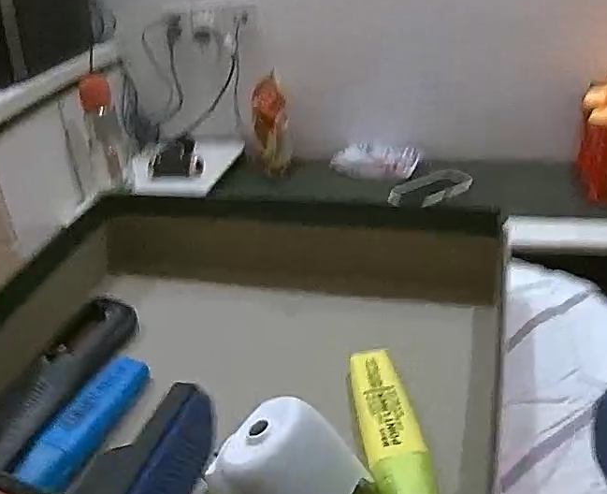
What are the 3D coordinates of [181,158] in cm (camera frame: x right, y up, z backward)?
(-26.9, 19.1, -123.9)

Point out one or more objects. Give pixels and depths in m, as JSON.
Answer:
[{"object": "adapter", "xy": [290, 468], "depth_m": 0.189}]

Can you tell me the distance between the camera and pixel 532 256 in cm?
94.1

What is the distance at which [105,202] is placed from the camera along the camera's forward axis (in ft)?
1.29

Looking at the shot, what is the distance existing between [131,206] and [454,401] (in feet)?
0.83

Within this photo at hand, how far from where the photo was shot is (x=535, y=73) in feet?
3.68

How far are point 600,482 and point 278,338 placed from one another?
0.19m

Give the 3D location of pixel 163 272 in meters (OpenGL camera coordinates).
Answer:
(-0.098, -0.018, -0.394)

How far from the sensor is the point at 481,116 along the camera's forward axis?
1204mm

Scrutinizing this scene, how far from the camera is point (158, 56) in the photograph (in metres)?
1.31

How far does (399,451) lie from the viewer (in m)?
0.23

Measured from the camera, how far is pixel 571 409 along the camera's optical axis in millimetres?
248

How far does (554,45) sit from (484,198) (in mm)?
376

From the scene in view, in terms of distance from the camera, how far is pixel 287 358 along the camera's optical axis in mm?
309

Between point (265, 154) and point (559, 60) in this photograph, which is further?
point (265, 154)

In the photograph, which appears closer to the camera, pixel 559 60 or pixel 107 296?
pixel 107 296

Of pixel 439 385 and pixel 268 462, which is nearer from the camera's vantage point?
pixel 268 462

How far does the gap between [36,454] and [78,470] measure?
0.071 ft
